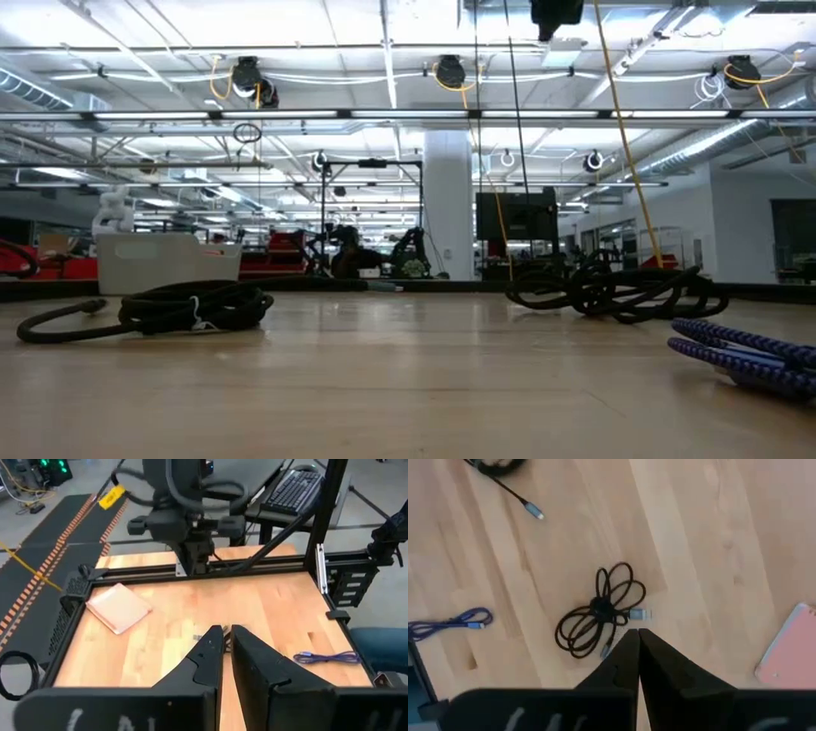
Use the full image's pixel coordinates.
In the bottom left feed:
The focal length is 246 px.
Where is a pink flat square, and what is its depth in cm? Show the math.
Pixel: (118, 606)
Edges: (103, 622), (133, 592)
Apparent span = √((133 − 103)² + (622 − 592)²) = 42 px
True span ≈ 13.3 cm
Depth = focal length × true span / apparent span = 246 × 13.3 / 42 = 77.9 cm
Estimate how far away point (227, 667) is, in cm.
58.3
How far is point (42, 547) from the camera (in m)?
2.649
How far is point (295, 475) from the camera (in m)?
1.222
